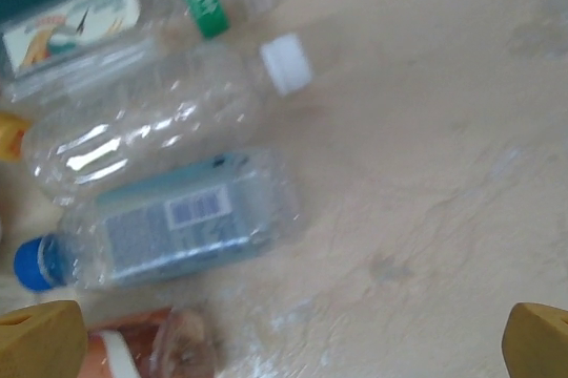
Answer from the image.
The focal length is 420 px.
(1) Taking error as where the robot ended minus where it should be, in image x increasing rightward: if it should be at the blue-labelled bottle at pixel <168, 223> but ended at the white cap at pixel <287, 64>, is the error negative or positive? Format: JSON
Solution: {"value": "positive"}
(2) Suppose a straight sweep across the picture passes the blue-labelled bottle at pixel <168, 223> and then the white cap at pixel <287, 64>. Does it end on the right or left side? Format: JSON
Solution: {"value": "right"}
